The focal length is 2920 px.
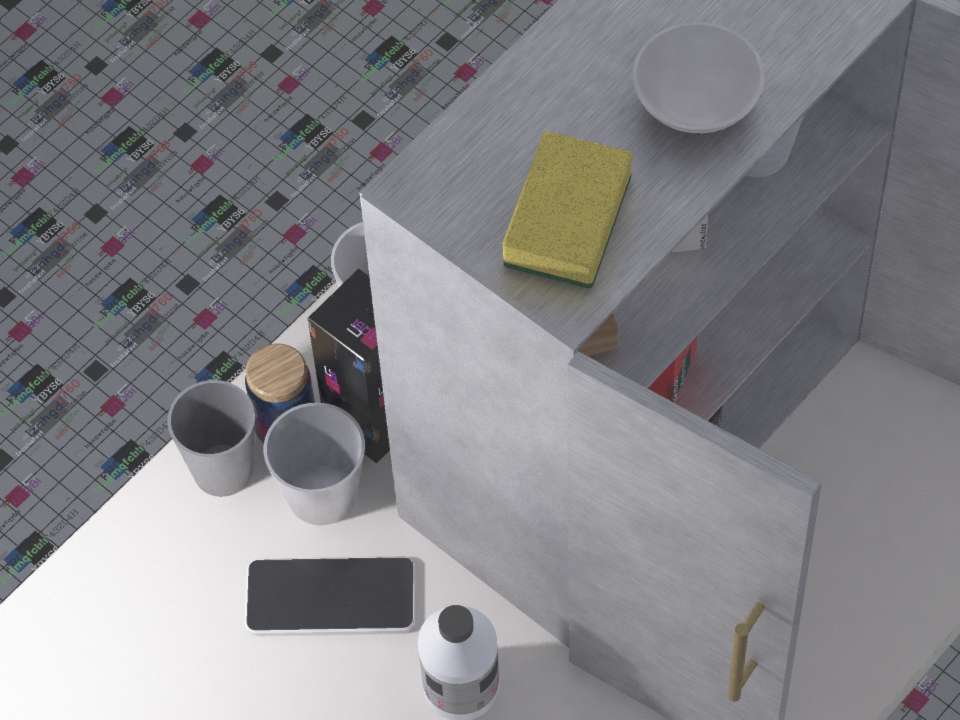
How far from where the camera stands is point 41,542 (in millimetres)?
3712

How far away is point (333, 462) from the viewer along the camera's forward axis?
2719 millimetres

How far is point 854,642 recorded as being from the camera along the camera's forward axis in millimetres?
2624

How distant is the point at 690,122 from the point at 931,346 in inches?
22.08

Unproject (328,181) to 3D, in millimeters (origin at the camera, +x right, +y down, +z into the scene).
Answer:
(-206, -243, 3972)

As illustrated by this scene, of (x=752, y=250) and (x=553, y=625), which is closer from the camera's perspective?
(x=752, y=250)

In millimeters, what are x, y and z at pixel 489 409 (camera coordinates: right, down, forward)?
(8, 40, 2355)

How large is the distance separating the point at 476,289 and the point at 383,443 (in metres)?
0.53

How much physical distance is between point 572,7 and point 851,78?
0.918ft

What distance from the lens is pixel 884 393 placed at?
2750 millimetres

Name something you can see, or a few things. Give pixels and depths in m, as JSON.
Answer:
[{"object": "cup", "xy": [316, 460], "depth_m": 2.719}, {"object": "bottle", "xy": [459, 662], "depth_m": 2.508}]

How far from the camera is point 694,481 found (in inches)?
85.93

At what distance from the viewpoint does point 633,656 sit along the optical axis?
8.274 feet

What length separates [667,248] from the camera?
2.20 metres

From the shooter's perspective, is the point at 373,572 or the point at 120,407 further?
the point at 120,407

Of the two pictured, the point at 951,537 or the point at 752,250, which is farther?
the point at 951,537

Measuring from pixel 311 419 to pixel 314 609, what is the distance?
0.569 ft

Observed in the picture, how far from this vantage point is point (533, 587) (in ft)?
8.47
